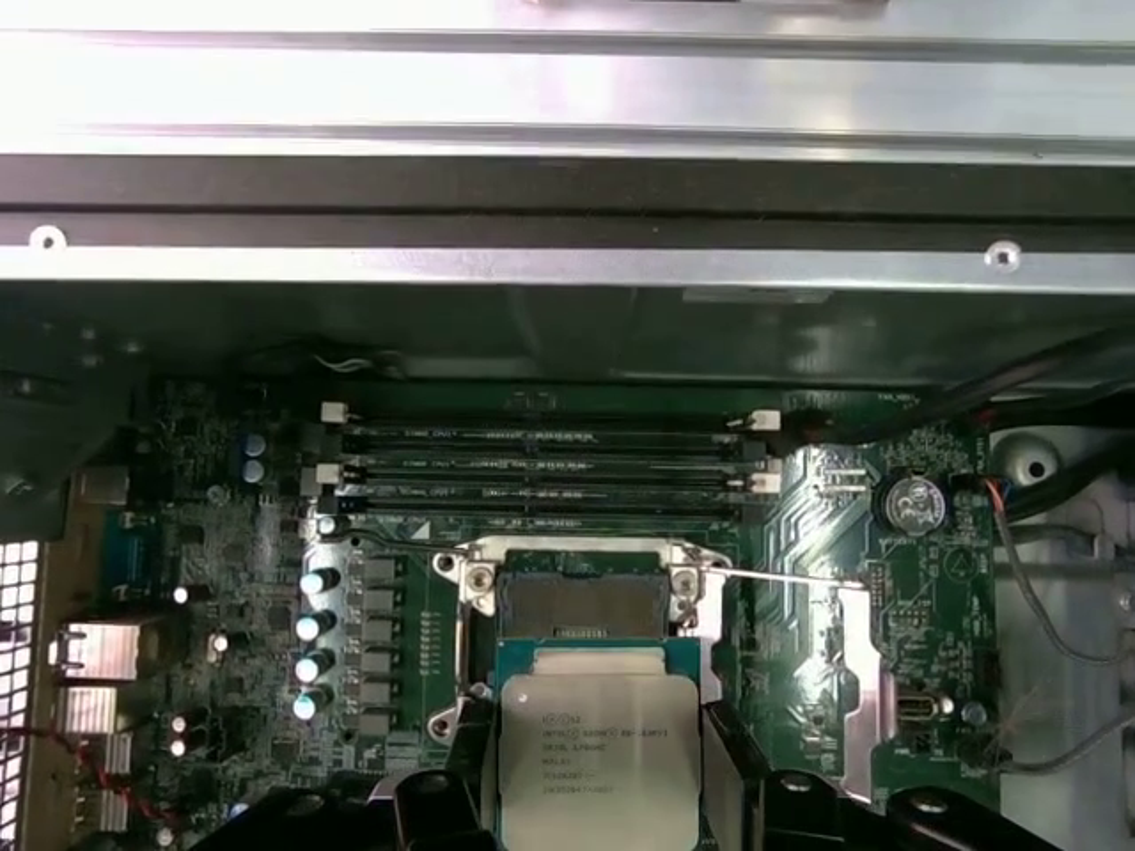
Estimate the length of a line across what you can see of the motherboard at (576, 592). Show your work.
Actual span ≈ 28.1 cm
Opposite edges: (177, 613), (990, 572)
Span in pixels = √((990 - 177)² + (613 - 572)²) = 814 px
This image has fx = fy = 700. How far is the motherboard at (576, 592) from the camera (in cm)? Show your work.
Distance from the camera = focal length · actual span / span in pixels = 700 · 28.1 / 814 = 24.2 cm
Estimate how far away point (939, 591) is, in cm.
24.1
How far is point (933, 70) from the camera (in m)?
0.278
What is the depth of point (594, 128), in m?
0.278
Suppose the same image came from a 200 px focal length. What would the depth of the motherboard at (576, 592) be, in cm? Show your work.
Distance from the camera = focal length · actual span / span in pixels = 200 · 28.1 / 814 = 6.9 cm
